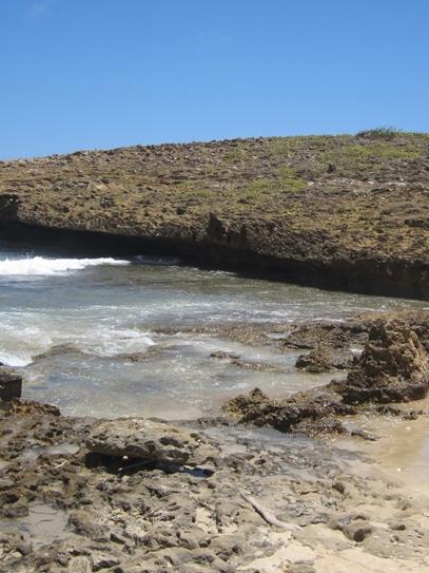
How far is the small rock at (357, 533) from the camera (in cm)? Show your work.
Opposite edges: (341, 530), (372, 530)
Physical span: about 20.3 cm
Span in the image = 372 - 341 = 31 px
Focal length: about 780 px
Depth = focal length * physical span / span in the image = 780 * 20.3 / 31 = 510.8 cm
